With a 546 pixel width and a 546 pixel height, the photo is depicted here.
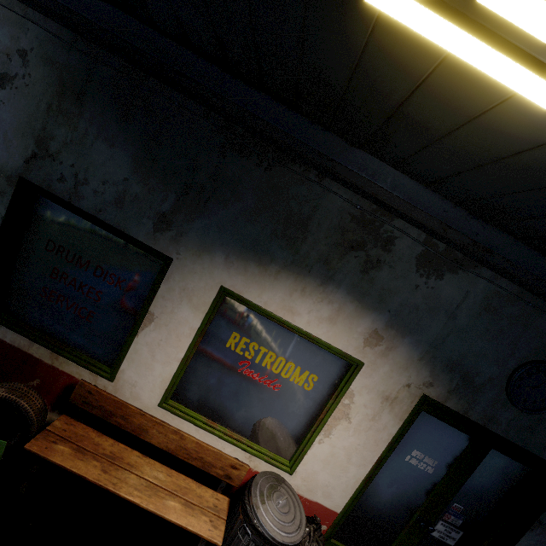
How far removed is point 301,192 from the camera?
270 cm

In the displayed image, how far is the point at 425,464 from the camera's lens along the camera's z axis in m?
3.19

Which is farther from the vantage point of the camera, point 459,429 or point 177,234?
point 459,429

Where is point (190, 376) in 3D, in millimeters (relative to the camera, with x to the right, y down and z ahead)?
(-933, 1175, 3094)

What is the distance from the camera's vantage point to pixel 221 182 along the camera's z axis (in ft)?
8.90

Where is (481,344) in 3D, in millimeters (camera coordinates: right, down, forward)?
(2183, 746, 2857)

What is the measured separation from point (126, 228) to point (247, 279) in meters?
1.35

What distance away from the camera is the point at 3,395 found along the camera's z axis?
2.62 meters

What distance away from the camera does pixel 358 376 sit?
2961 mm

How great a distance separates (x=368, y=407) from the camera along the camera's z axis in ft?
9.87

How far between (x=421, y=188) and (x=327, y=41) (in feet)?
5.07

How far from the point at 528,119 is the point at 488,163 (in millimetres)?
475

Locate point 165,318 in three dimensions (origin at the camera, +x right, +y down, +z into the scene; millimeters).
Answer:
(-1164, 492, 2945)

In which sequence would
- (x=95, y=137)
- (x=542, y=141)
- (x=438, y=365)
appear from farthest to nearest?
(x=438, y=365), (x=95, y=137), (x=542, y=141)

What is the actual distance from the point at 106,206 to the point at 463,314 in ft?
12.6

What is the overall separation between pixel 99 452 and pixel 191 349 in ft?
4.46

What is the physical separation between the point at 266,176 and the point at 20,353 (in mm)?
3362

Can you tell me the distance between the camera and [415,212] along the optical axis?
2.45 m

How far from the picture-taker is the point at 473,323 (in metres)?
2.83

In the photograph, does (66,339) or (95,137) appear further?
(66,339)

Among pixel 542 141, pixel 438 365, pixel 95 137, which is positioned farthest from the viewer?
pixel 438 365

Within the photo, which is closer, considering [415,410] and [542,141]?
[542,141]

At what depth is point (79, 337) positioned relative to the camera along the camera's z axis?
3074 mm
